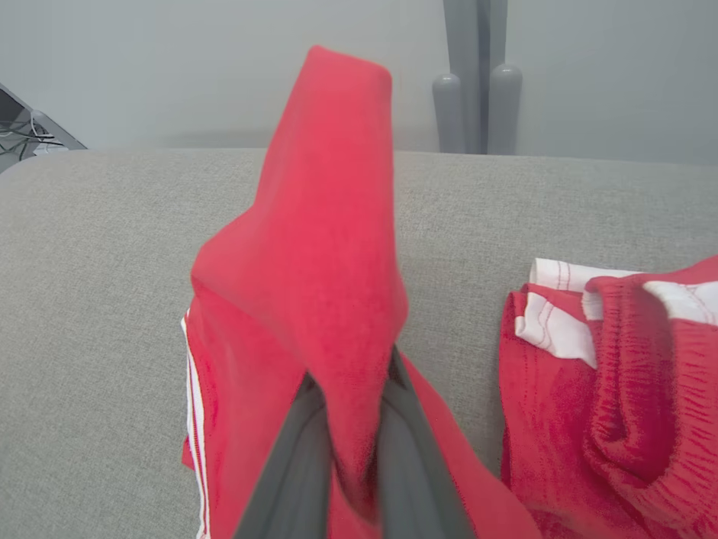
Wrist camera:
From the camera, how far is pixel (552,429)?
Answer:
6.9in.
I need to know: is pixel (616,453) nearer the camera than pixel (507,32) is?
Answer:
Yes.
Quick check: how far is pixel (616,453) from pixel (563,186)?
Answer:
6.8in.
Does pixel (53,344) fall at a range of less than 4.9in from the camera?
Answer:
No.
Depth check: which is nearer the camera, pixel (563,186) or pixel (651,79)?
Answer:
Pixel (563,186).
Based on this photo, what's the distance between pixel (462,317) and pixel (507,32)?
Answer:
14.7in.
what is distance of pixel (462,317) to the camera
Answer:
8.9in.
